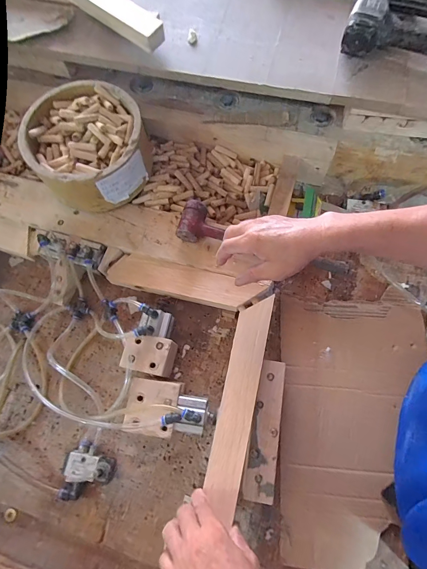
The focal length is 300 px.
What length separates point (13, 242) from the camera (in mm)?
608

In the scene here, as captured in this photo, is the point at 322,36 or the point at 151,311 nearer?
the point at 151,311

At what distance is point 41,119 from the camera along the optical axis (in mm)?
571

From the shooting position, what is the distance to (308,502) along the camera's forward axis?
1.596ft

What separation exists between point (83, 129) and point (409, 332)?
2.319 ft

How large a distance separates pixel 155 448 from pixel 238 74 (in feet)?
2.232

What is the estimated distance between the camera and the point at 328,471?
1.635 feet

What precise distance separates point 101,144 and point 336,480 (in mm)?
706

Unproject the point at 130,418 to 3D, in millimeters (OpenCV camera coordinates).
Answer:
(-131, 212, 479)

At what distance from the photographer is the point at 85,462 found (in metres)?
0.507

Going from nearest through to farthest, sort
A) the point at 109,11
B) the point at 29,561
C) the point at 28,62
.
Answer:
1. the point at 29,561
2. the point at 109,11
3. the point at 28,62

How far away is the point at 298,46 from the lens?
1.861ft

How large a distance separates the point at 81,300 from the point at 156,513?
1.303ft

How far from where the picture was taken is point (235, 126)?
2.017 ft

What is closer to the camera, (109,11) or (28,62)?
(109,11)

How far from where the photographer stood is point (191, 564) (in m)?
0.344

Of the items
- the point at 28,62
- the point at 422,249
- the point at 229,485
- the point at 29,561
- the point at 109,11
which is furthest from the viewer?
the point at 28,62

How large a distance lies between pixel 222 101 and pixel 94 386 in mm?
635

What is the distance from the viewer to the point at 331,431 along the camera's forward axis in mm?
521

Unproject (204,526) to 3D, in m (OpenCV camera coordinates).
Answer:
(-0.011, 0.293, 0.367)

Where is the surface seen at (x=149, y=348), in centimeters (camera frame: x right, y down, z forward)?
(-10.8, 10.7, 51.2)

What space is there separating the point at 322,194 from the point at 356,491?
0.571 metres

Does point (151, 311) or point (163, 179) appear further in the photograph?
point (163, 179)
